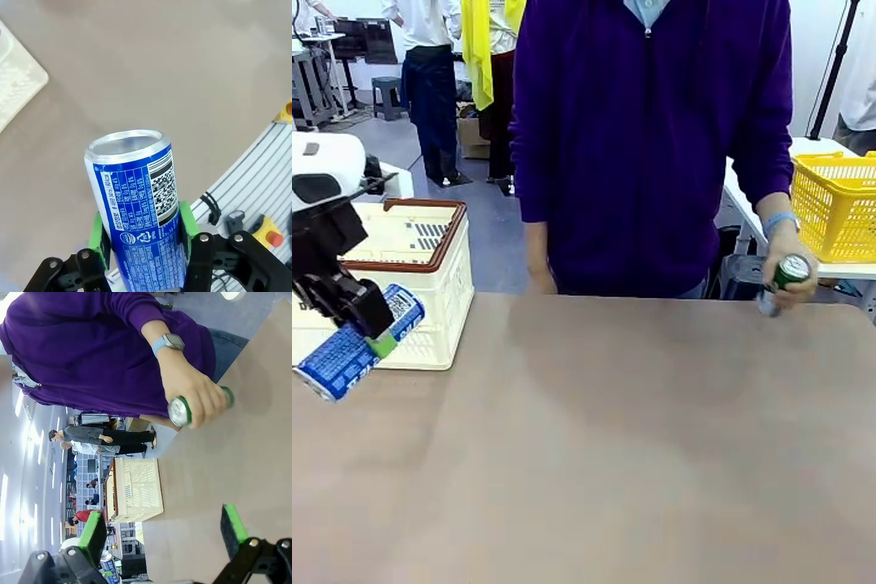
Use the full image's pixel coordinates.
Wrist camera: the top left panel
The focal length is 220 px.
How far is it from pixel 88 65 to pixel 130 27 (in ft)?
0.365

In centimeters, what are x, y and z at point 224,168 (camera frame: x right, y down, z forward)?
(15.6, 4.3, 41.5)

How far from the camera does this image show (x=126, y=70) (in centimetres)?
38.4

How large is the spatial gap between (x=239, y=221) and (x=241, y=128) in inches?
10.44

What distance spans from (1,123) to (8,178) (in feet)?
0.359

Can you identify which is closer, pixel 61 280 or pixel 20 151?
pixel 61 280

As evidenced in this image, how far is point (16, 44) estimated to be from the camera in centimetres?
21.3

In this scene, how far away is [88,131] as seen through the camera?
0.380 metres

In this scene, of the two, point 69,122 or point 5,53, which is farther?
point 69,122

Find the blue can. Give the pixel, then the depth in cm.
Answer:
(132, 201), 10.5 cm

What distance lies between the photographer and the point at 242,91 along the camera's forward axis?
41.4 cm

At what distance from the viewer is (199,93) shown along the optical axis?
0.402 m

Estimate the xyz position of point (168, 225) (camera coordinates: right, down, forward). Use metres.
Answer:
(0.013, 0.043, 0.114)

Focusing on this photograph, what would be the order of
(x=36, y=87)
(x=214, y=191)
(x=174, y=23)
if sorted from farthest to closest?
1. (x=214, y=191)
2. (x=174, y=23)
3. (x=36, y=87)

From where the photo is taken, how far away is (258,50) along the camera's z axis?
0.415m

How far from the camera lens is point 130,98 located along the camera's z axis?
387mm

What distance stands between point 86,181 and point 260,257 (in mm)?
343

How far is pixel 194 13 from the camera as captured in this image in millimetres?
394
